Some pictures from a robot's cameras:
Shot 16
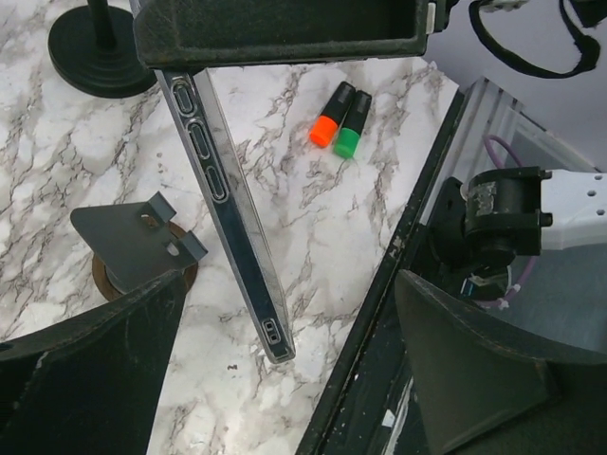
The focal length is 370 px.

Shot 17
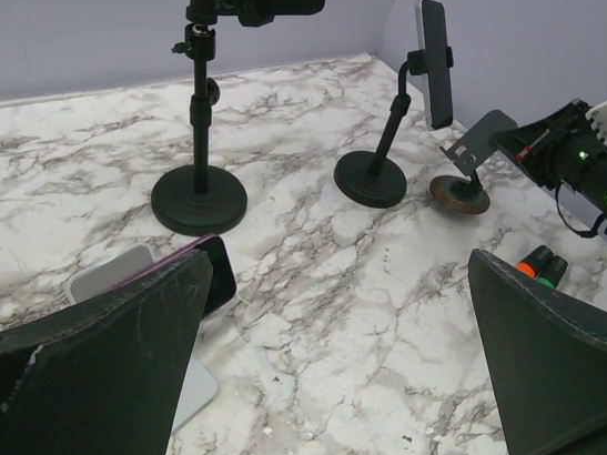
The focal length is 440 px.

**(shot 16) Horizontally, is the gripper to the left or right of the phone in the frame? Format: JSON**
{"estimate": "right"}

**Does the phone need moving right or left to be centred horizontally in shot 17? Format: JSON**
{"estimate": "left"}

